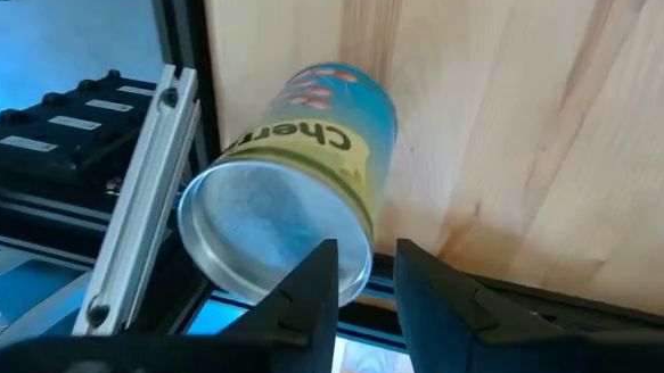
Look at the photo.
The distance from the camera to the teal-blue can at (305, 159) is 10.5 centimetres.
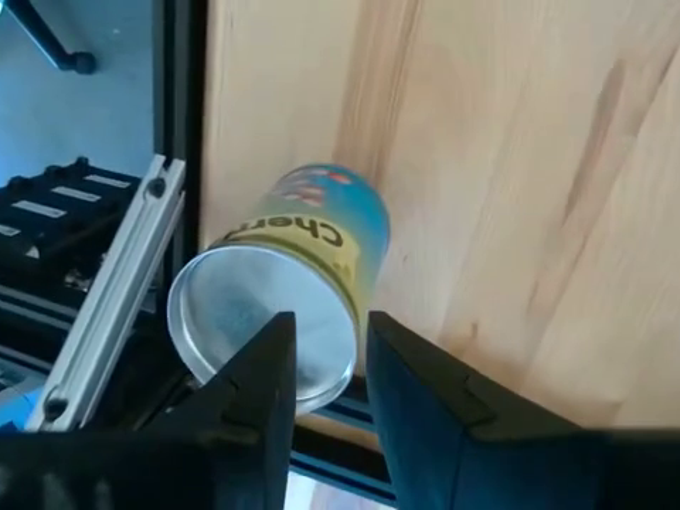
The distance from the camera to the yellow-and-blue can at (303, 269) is 13.5 centimetres.
